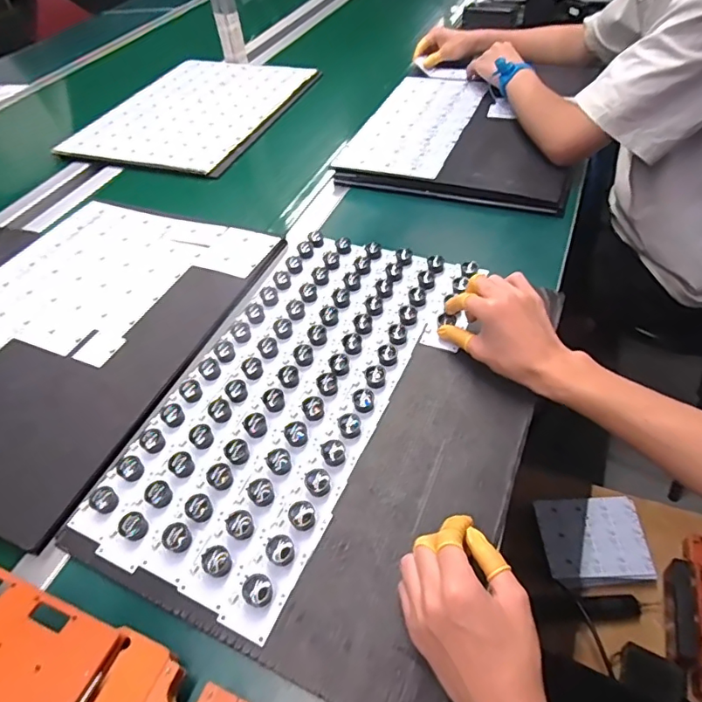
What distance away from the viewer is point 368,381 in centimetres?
53.6

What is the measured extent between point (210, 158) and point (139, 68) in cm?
160.0

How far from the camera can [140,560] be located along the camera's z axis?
437 mm

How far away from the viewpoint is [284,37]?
84.40 inches

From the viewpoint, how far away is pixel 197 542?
0.442 m

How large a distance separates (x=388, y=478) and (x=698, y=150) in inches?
26.58

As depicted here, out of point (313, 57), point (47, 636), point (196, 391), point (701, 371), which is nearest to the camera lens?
point (47, 636)

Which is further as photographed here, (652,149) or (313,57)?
(313,57)

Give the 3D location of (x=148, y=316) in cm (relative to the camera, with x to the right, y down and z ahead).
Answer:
(-25.7, -4.4, 64.3)

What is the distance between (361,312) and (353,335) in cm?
5.7

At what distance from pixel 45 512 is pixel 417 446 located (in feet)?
1.168

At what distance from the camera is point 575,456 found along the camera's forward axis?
1031 millimetres

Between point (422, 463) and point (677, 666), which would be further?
point (677, 666)

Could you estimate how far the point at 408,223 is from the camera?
0.792 m

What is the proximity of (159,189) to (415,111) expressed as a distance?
2.121 ft

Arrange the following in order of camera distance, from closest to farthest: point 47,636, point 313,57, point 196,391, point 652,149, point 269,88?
point 47,636 → point 196,391 → point 652,149 → point 269,88 → point 313,57

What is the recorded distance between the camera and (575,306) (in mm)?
1008

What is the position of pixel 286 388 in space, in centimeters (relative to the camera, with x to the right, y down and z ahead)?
(-7.0, 4.0, 55.0)

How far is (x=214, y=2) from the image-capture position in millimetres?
1129

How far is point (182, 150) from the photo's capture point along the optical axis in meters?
0.931

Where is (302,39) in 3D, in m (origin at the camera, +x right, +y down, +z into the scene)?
(-0.207, -1.327, 2.159)

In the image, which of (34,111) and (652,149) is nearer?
(652,149)

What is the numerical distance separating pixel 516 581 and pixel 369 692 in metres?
0.133
